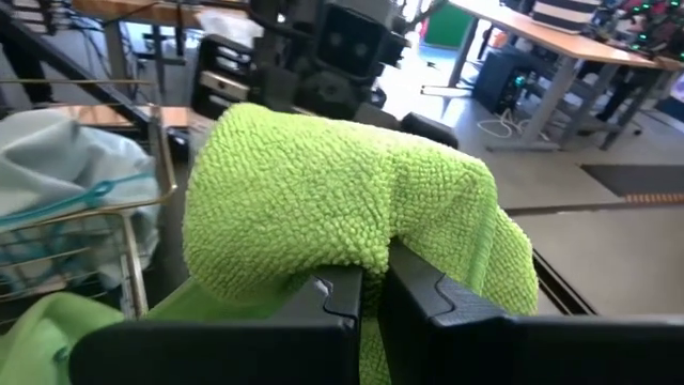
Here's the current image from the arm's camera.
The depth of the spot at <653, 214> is 2370 mm.
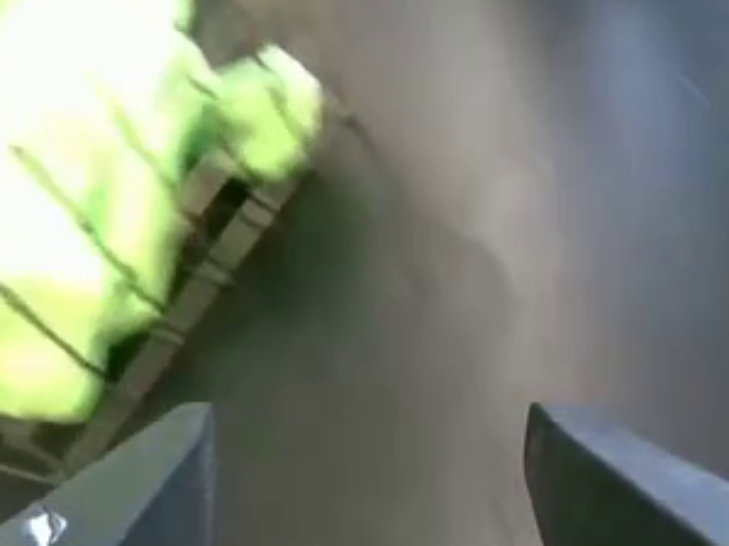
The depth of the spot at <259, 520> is 200 mm.
